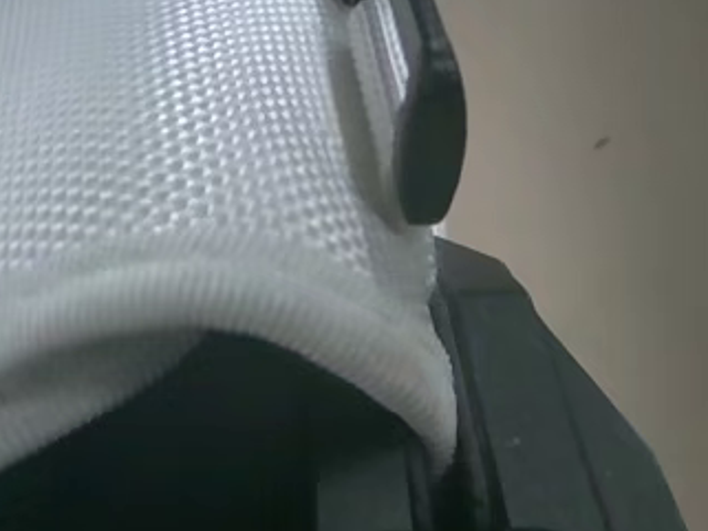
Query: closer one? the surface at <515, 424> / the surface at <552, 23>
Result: surface at <515, 424>
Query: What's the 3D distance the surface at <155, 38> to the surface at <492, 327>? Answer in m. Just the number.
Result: 0.040
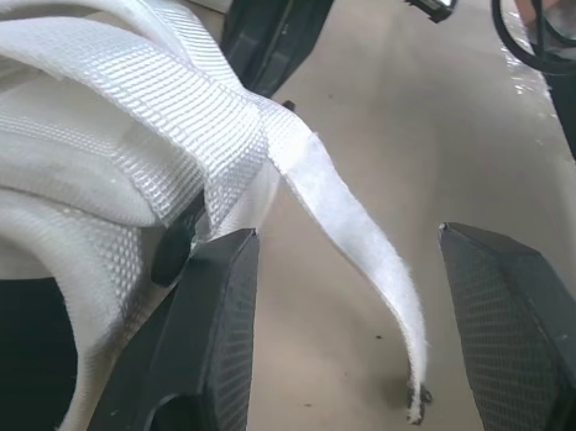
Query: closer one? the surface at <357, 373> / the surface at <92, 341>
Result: surface at <92, 341>
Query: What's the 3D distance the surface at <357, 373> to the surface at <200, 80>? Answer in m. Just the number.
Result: 0.111
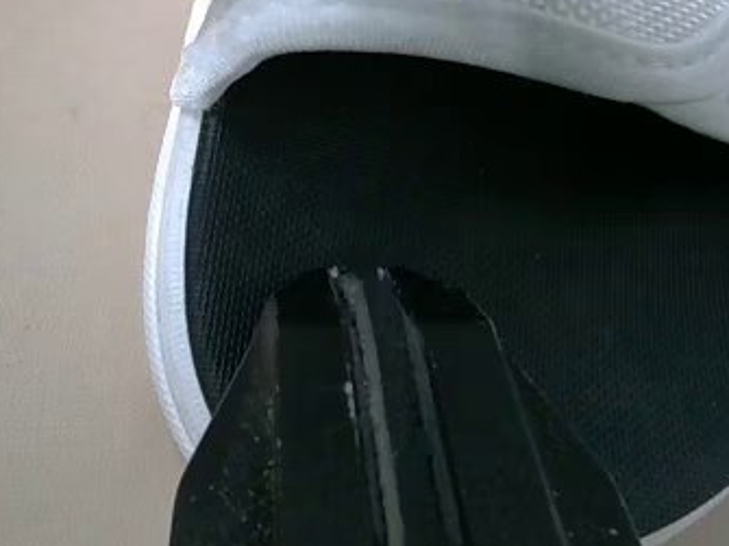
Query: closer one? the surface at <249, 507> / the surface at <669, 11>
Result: surface at <249, 507>
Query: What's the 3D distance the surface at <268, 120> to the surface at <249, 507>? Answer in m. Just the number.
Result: 0.049
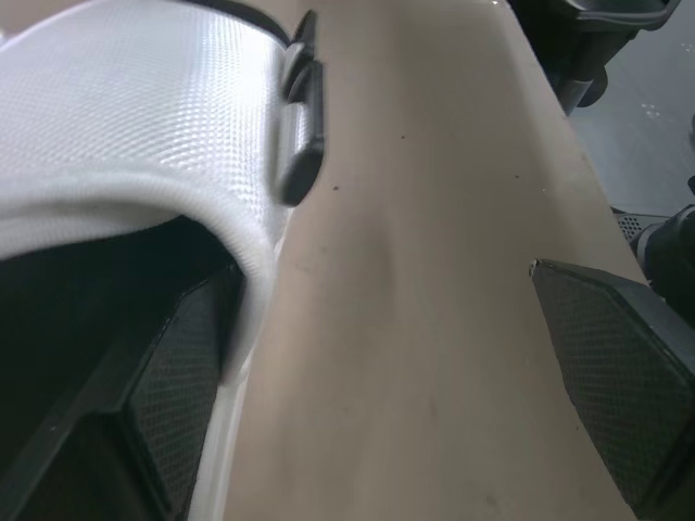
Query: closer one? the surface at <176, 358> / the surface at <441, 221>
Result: surface at <176, 358>
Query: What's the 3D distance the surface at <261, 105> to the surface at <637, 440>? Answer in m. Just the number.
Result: 0.095
